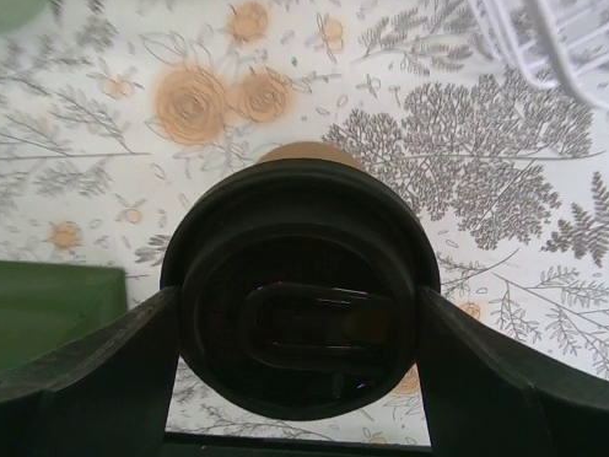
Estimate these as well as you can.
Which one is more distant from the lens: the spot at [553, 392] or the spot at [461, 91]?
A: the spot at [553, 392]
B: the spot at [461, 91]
B
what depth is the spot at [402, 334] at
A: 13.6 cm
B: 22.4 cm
A
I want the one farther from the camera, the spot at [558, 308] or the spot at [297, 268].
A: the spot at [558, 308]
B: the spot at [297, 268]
A
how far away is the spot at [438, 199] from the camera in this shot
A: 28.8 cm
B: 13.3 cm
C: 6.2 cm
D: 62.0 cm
A
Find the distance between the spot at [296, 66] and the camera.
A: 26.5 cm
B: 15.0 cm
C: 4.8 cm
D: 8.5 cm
A
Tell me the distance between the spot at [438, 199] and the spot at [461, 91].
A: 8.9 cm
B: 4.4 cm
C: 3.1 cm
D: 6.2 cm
D
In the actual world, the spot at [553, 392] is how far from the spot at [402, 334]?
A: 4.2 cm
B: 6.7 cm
B
